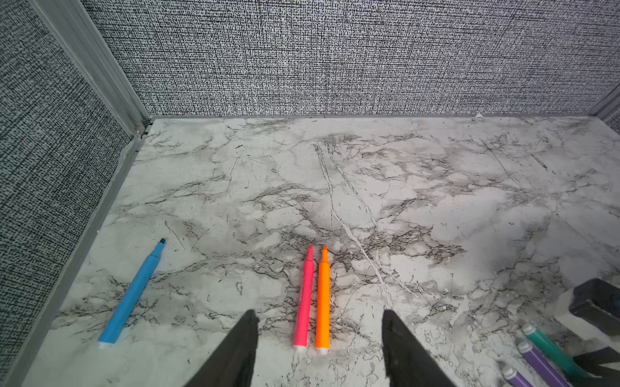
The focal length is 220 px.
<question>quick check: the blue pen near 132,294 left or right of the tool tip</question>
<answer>Left.</answer>
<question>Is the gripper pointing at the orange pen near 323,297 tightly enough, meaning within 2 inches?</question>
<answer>Nope.</answer>
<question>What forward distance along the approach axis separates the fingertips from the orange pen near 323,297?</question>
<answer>5.1 inches.</answer>
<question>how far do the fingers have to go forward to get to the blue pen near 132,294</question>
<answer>4.8 inches.</answer>
